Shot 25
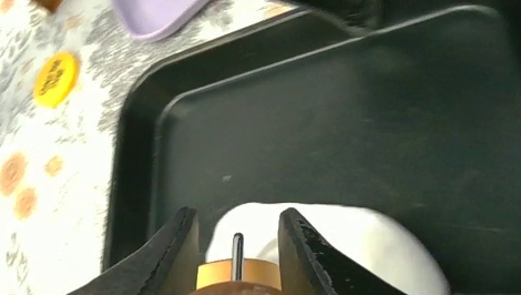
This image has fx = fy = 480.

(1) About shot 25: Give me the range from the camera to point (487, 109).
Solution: I'd say 220 millimeters.
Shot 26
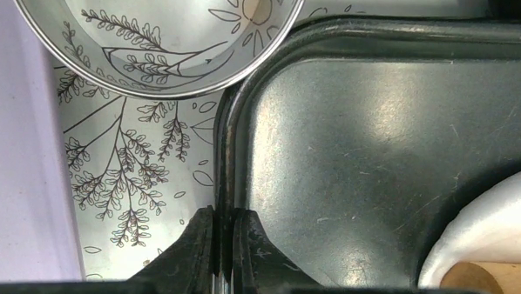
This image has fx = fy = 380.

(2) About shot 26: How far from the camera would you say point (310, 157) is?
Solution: 151 millimeters.
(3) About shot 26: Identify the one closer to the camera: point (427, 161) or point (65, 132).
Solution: Point (65, 132) sits closer.
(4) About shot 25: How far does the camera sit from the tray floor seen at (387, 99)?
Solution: Approximately 247 millimeters.
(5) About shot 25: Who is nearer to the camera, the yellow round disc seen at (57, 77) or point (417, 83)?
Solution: Point (417, 83), I think.
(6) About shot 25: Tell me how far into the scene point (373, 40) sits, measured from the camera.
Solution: Looks like 263 millimeters.
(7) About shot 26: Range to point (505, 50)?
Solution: Its depth is about 150 millimeters.
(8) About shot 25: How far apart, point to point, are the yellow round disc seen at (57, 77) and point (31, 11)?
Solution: It's about 120 millimeters.
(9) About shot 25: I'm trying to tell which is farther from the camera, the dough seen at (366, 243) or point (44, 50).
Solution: That's point (44, 50).
